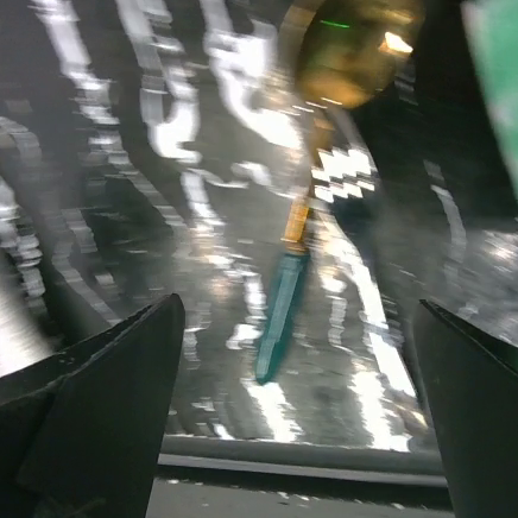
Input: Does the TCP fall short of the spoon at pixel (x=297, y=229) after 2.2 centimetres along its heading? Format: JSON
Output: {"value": true}
